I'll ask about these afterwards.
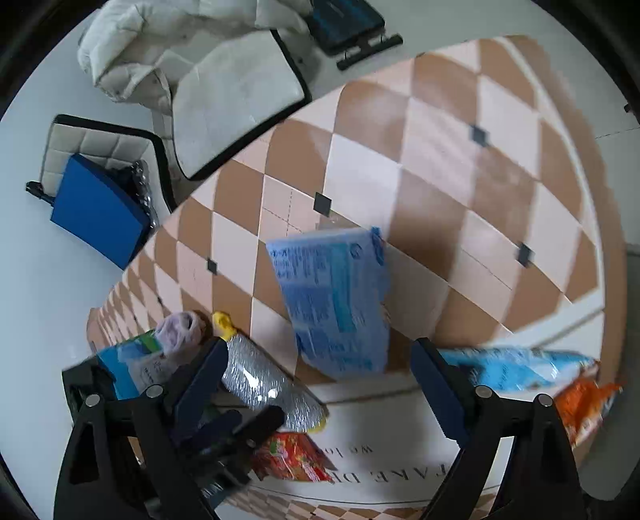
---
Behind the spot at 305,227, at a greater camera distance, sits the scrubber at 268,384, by 27 mm.
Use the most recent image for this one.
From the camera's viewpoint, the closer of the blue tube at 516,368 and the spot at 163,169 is the blue tube at 516,368.
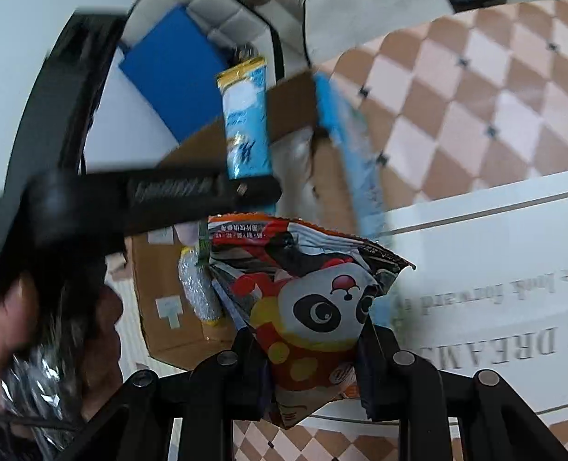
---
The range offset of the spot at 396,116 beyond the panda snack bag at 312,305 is 161 mm.
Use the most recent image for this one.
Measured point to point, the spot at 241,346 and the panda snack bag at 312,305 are 28 mm apart.
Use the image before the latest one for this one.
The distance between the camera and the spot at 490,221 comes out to 124 mm.
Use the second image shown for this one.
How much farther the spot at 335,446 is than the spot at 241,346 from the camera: 194 mm.
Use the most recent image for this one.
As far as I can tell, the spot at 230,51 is 822 mm from the camera.
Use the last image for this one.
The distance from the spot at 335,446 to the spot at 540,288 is 303 mm.
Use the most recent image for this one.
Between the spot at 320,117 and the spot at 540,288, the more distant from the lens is the spot at 320,117.
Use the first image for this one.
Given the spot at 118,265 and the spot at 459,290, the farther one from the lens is the spot at 118,265.
